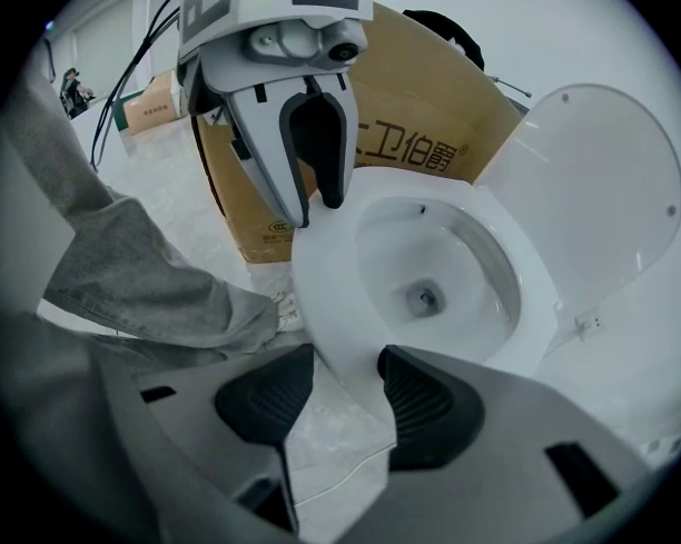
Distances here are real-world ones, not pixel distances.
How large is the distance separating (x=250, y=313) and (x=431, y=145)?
1.908 feet

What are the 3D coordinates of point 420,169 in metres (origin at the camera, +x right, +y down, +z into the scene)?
(0.211, -0.273, 0.377)

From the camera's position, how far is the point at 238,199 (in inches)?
13.73

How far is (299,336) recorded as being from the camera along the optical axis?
50.1 cm

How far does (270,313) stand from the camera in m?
0.402

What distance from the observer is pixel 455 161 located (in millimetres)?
364

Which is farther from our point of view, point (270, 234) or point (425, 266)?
point (270, 234)

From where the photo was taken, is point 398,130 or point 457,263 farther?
point 457,263

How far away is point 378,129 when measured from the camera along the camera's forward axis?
0.274m

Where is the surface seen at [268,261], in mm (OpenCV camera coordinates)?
(-272, -37, 610)

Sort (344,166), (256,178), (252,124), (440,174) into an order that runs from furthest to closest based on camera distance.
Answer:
1. (440,174)
2. (344,166)
3. (256,178)
4. (252,124)

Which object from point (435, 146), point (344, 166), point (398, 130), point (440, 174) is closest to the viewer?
point (344, 166)

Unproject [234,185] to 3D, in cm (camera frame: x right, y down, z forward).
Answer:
(-23.8, -19.0, 31.3)

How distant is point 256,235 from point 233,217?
0.304ft

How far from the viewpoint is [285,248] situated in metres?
0.559

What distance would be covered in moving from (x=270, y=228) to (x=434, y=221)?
1.429ft

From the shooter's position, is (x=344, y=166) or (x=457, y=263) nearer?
(x=344, y=166)

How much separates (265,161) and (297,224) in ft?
0.145

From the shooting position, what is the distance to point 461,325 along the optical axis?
12.85 inches

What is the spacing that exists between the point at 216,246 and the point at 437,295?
82.1 centimetres

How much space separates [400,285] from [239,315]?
383 millimetres

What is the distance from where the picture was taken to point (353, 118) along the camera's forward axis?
10.8 cm

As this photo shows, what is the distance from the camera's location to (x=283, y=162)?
82mm
